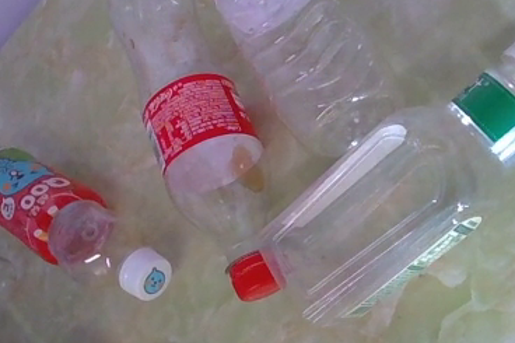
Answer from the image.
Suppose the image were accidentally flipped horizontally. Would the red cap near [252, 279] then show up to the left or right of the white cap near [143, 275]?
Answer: left
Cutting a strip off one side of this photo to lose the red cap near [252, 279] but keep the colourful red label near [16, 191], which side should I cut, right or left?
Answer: right
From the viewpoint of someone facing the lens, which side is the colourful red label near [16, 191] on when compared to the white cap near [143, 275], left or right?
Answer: right
